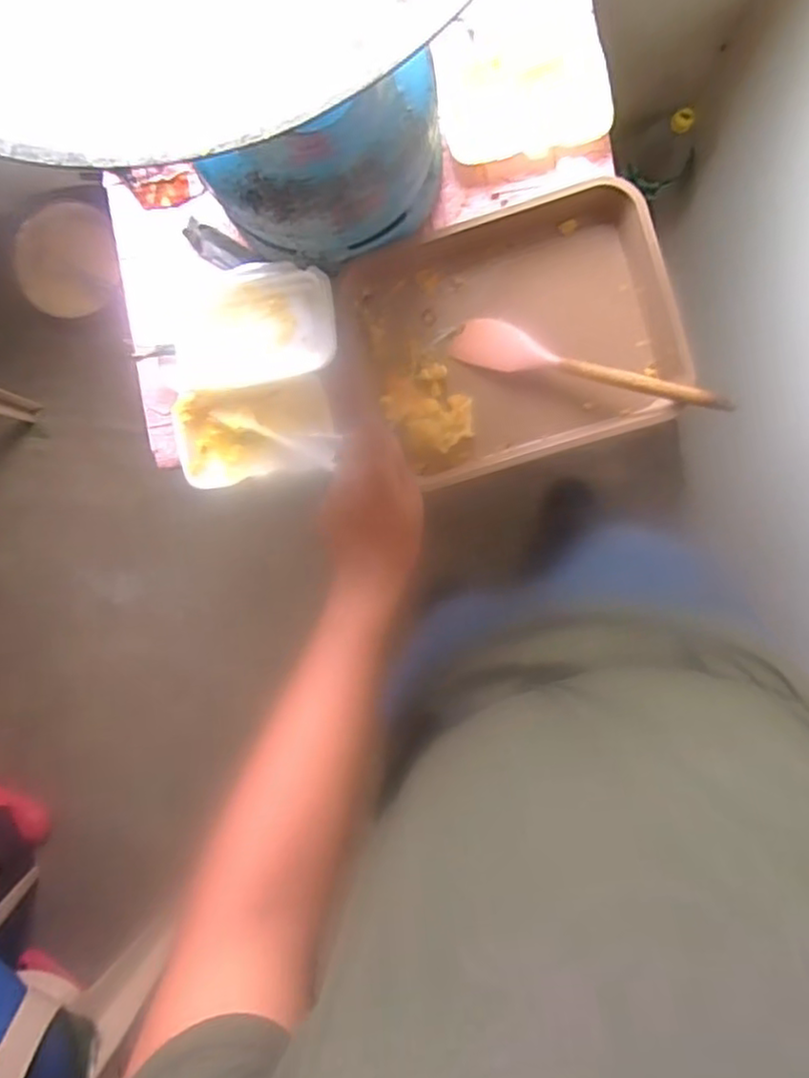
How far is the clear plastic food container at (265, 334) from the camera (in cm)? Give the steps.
Opposite edges: (175, 342), (337, 342)
True size ≈ 19.7 cm
Size in pixels = 337 - 175 = 162 px
Focal length ≈ 640 px
Distance from the camera = focal length · true size / size in pixels = 640 · 19.7 / 162 = 77.8 cm
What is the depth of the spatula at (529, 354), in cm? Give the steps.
Opposite edges: (455, 333), (731, 410)
True size ≈ 32.0 cm
Size in pixels = √((731 - 455)² + (410 - 333)²) = 287 px
Distance from the camera = focal length · true size / size in pixels = 640 · 32.0 / 287 = 71.4 cm
